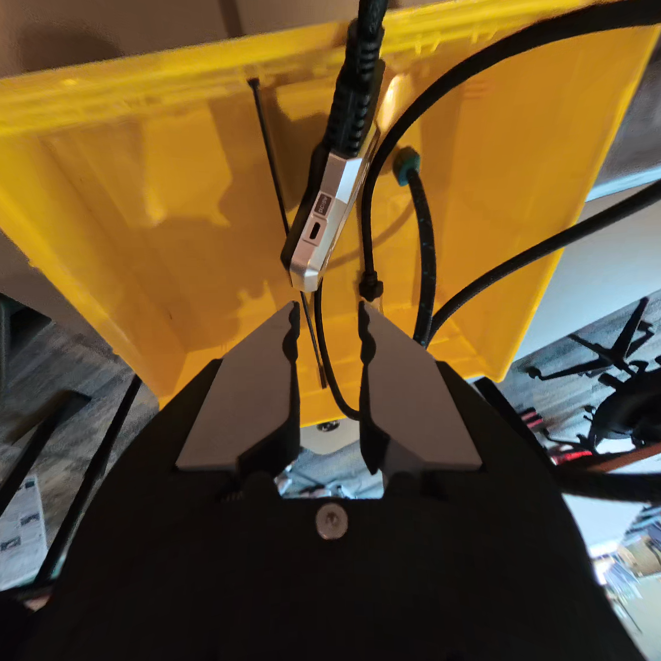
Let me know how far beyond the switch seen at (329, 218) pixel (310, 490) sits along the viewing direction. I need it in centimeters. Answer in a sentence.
Pixel (310, 490) sits 228.0 centimeters further back.
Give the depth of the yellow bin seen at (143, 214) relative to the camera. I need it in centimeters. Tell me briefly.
Maybe 19.8 centimeters.
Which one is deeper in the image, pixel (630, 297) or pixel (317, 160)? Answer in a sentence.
Pixel (630, 297), it's more distant.
